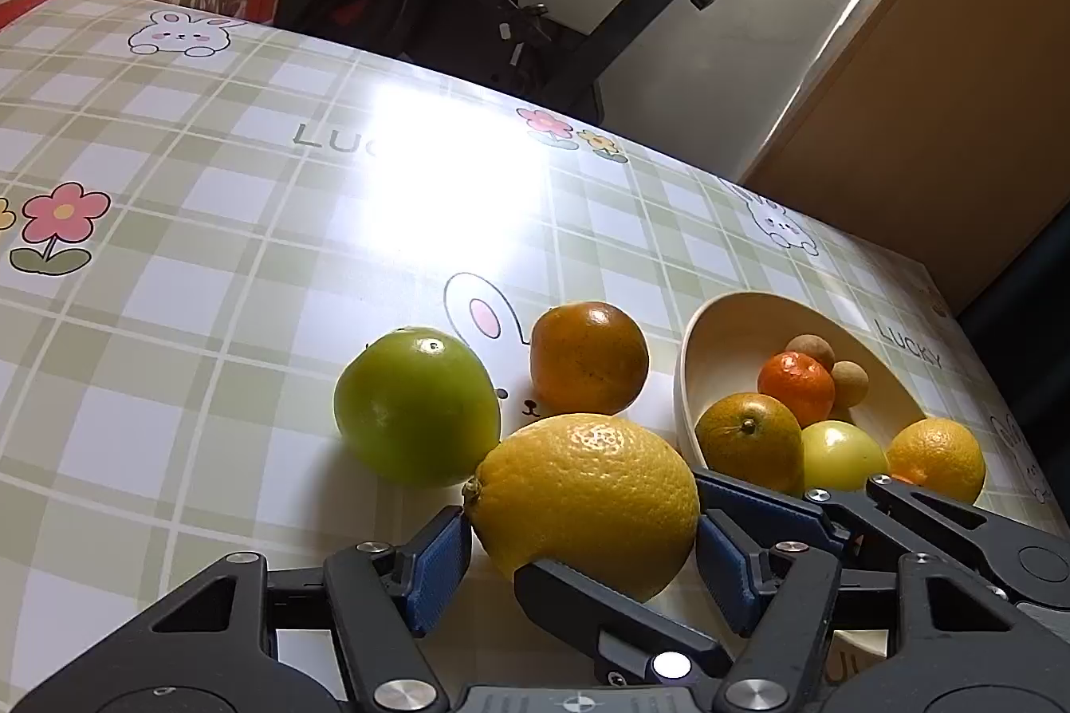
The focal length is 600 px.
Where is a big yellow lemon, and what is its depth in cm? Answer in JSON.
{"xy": [585, 494], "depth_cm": 13.8}
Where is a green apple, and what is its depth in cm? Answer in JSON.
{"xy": [418, 407], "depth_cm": 14.9}
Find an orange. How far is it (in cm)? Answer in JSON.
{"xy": [589, 359], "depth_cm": 19.8}
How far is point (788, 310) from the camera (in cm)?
30.2
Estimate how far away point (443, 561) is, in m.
0.116
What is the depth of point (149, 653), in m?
0.055
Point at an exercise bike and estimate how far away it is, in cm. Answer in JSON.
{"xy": [513, 0], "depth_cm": 72.8}
